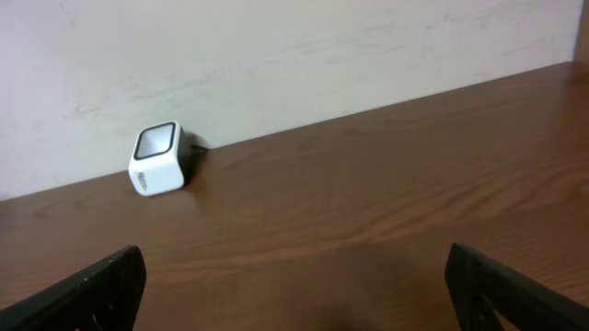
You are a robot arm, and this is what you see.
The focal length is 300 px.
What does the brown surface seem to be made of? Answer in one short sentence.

It seems to be made of wood or a wood-look laminate.

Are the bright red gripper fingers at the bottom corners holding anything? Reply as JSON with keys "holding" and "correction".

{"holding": false, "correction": "The gripper fingers are black, not bright red."}

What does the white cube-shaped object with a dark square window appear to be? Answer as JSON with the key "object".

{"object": "barcode scanner"}

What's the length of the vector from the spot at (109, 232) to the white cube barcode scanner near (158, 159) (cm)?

Approximately 13.2cm.

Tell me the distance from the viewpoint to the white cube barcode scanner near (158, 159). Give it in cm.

48.3cm or so.

